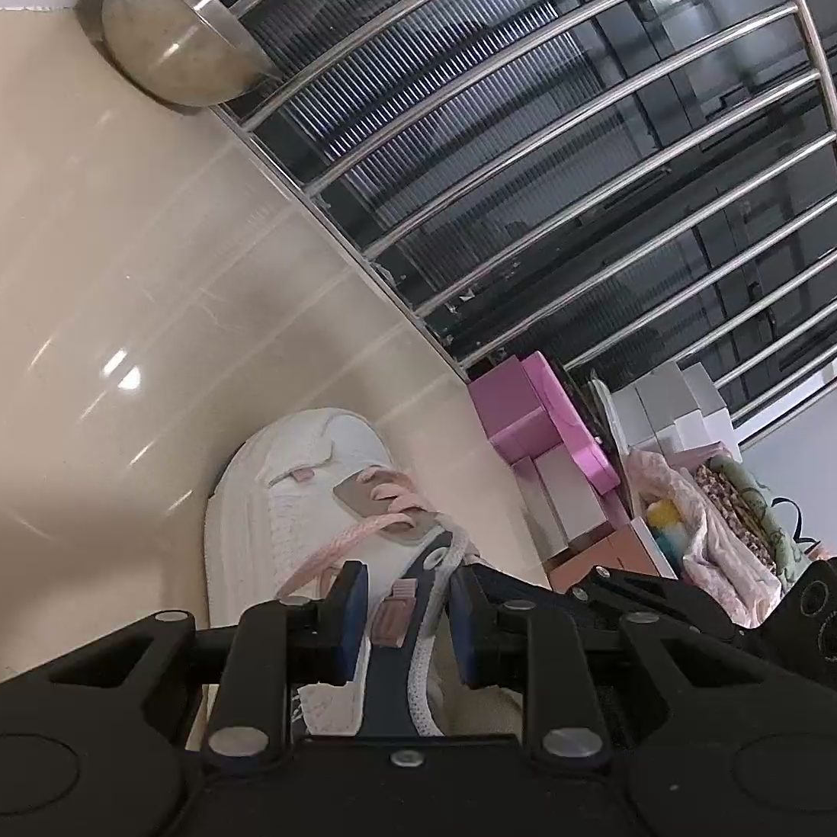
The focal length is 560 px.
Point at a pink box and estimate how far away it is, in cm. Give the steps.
Position in the image: (512, 415)
Edges: (489, 371), (535, 457)
Size in pixels = sqrt((535 - 489)^2 + (457 - 371)^2) = 98 px
Actual size: about 15.7 cm
Distance = focal length * actual size / size in pixels = 560 * 15.7 / 98 = 89.7 cm
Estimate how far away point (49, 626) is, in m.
0.14
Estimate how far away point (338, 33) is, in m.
0.56
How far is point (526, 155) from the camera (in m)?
0.71
